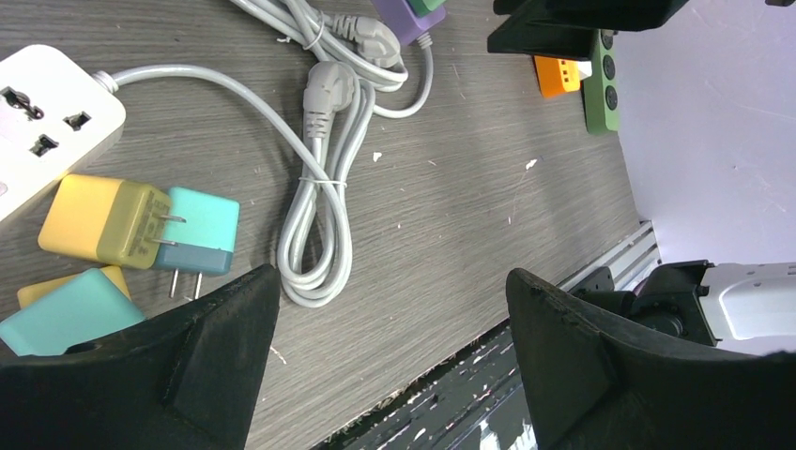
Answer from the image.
Compared with panning left, does panning the camera right carry more or less chance of the plug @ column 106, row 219 blocking the middle of the view?
Less
Splitting the photo into two halves along a vertical line through the gripper, is the plug found in the left or right part?
Left
To place a caption next to the teal USB adapter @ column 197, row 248 outside the gap between the teal USB adapter and the gripper, should it sit to the right or left of the teal USB adapter?
Left
